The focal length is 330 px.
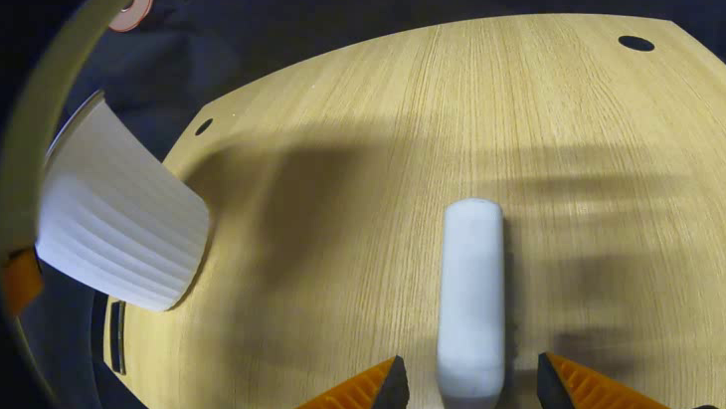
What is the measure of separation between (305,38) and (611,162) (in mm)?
492

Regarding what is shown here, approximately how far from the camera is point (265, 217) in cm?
29.2

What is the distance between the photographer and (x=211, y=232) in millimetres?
325

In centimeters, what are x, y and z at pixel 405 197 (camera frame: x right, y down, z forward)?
(3.1, -0.6, 23.1)

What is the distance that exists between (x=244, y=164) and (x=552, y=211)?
13.28 inches

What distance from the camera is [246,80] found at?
0.57 metres

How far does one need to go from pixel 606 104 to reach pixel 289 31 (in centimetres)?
47.7

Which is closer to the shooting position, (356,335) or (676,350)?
(676,350)

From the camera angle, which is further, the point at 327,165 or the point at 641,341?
the point at 327,165

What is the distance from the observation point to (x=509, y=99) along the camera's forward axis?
0.819 ft

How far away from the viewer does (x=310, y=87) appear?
0.42 m

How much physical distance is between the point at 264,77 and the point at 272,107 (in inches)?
7.42

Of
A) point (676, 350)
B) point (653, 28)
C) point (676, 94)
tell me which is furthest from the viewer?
point (653, 28)

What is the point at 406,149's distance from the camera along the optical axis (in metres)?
0.26

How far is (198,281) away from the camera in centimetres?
29.1

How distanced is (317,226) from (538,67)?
0.28 meters

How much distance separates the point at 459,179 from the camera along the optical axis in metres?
0.22

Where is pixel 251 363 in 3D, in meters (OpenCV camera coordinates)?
(-0.097, 0.132, 0.210)

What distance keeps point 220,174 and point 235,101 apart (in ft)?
0.82

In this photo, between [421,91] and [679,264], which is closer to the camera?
[679,264]

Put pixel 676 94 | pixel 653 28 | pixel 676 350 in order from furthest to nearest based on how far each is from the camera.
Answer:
1. pixel 653 28
2. pixel 676 94
3. pixel 676 350

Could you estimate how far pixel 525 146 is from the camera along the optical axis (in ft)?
0.69

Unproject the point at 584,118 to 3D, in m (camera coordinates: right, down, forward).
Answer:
(0.171, -0.084, 0.203)
